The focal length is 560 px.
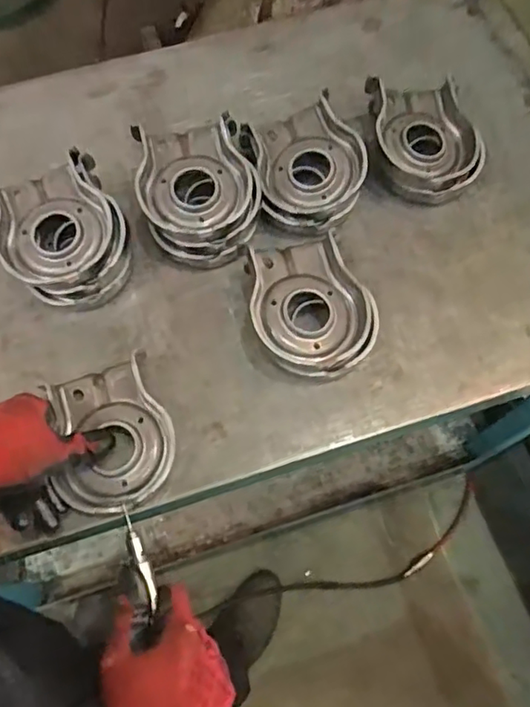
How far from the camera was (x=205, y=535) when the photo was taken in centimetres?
101.5

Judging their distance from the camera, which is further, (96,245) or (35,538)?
(96,245)

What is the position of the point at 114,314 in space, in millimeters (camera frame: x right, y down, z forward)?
(-141, -37, 528)

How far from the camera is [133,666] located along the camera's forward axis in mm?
375

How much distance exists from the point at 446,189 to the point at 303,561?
0.83 meters

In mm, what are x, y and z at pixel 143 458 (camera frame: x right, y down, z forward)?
(-100, 87, 465)

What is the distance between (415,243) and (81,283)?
31.5 cm

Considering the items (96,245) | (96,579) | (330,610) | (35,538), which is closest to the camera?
(35,538)

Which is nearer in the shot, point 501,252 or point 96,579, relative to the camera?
point 501,252

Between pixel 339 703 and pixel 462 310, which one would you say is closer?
pixel 462 310

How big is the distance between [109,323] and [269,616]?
0.78m

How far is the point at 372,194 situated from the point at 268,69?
0.702 feet

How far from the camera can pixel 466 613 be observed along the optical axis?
3.532 ft

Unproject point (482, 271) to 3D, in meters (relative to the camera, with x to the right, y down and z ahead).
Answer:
(0.206, -0.078, 0.534)

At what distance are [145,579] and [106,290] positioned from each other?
251 millimetres

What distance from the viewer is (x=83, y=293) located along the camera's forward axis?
20.15 inches

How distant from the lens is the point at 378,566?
113.4 cm

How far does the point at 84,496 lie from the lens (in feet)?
1.47

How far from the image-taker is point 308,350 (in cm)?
48.0

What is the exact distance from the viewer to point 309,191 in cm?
54.4

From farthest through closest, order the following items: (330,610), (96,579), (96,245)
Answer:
1. (330,610)
2. (96,579)
3. (96,245)

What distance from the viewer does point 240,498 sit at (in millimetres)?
1041

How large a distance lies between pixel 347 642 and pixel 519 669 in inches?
12.56
